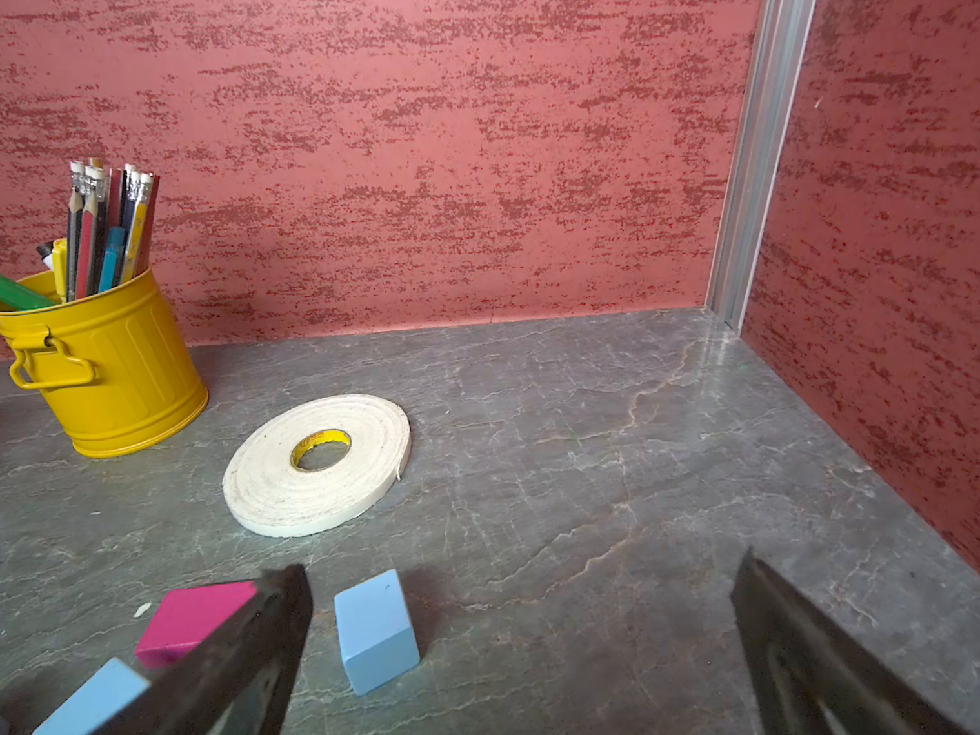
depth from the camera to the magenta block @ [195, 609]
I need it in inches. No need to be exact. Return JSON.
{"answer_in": 8}
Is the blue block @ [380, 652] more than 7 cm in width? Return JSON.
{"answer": false}
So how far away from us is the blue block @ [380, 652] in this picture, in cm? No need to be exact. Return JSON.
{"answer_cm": 19}
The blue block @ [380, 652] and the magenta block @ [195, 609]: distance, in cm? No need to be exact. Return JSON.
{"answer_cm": 10}
